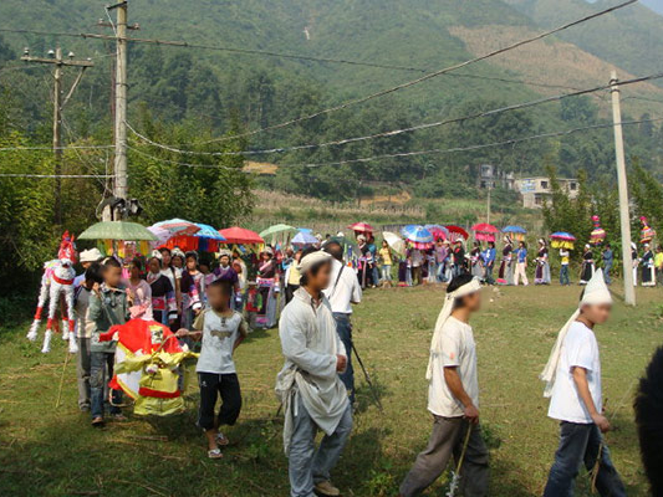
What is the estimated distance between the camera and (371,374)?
8996 mm

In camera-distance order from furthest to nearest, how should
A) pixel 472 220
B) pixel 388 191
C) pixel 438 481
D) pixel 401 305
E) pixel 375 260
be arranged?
pixel 388 191 > pixel 472 220 > pixel 375 260 > pixel 401 305 > pixel 438 481

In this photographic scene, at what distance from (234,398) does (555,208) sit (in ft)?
85.3

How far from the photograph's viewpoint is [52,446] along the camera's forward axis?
573 cm

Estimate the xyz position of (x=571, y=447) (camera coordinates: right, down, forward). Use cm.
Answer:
(164, 137, 425)

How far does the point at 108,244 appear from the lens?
469 inches

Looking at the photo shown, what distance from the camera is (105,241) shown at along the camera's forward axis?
39.8ft

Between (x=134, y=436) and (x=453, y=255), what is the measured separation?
17.1 meters

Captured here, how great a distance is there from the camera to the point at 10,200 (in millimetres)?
15807

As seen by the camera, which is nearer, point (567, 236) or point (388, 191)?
point (567, 236)

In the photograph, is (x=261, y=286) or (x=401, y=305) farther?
(x=401, y=305)

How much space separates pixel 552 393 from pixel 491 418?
2.83m

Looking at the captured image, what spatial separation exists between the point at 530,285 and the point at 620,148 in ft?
27.8

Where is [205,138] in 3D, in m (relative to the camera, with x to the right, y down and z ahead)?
(-5.53, -4.84, 26.86)

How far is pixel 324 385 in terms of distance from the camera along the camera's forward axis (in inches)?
177

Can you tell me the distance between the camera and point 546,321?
1498 cm

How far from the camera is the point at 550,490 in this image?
4285mm

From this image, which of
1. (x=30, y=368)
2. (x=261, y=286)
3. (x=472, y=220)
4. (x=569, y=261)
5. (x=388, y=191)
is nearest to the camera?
(x=30, y=368)

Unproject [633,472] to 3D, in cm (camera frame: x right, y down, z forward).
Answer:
(276, 205, 568)

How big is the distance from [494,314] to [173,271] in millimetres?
9125

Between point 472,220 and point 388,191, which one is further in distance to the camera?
point 388,191

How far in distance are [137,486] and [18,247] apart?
13195 mm

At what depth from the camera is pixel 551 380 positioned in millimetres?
4633
